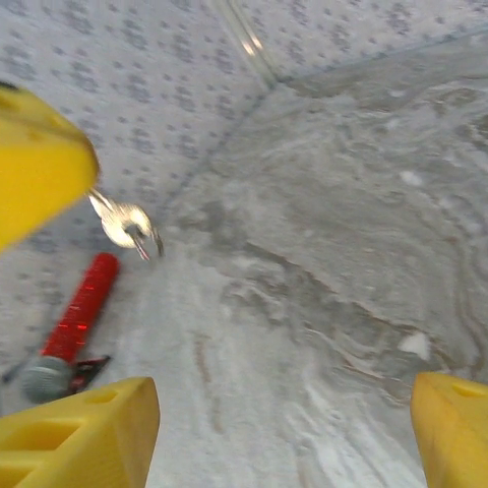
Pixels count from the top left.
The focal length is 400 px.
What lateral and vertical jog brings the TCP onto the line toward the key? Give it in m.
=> left 0.054 metres, then up 0.020 metres
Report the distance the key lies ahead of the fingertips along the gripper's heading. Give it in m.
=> 0.058 metres
